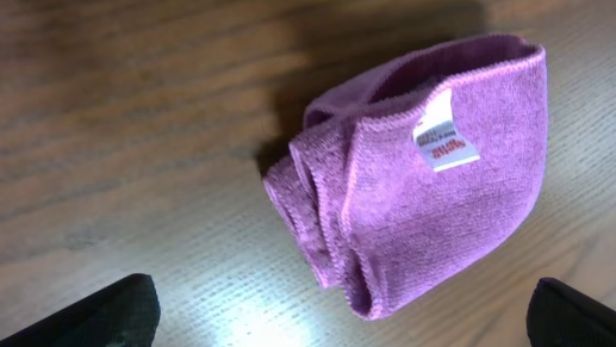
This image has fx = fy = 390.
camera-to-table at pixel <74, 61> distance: 6.4 inches
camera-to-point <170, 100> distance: 7.0 inches
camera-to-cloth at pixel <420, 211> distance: 7.5 inches
